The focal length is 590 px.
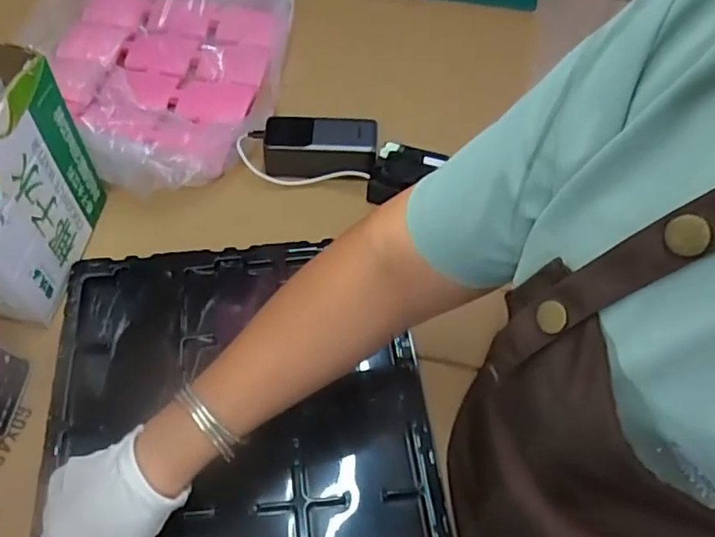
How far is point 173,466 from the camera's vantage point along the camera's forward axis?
0.411 metres

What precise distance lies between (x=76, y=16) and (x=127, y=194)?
1.361 feet

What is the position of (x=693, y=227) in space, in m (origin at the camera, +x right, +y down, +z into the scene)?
(0.130, -0.016, 0.249)

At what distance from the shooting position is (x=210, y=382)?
41.5 centimetres

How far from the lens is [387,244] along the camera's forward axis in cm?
42.1

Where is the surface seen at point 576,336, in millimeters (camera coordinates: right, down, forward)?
(104, 33, 300)

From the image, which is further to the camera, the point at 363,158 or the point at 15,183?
the point at 363,158

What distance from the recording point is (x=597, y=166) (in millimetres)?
287

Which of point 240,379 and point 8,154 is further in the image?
point 8,154

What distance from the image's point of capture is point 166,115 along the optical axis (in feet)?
1.983

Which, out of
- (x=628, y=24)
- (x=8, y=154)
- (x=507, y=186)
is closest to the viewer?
(x=628, y=24)

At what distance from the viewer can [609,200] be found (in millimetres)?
289

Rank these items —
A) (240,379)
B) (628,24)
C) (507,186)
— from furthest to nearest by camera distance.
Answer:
(240,379) > (507,186) > (628,24)

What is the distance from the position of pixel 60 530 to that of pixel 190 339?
21.3cm

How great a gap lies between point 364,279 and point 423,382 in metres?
0.183

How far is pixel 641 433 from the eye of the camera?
29.2 centimetres

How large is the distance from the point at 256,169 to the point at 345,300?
0.345 metres

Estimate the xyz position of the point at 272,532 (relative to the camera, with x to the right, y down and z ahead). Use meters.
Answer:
(-0.071, 0.216, 0.474)

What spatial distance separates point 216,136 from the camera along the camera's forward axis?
26.07 inches

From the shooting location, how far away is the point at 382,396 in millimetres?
538

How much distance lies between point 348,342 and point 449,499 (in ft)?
0.568

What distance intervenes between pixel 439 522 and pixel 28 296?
42.3 cm
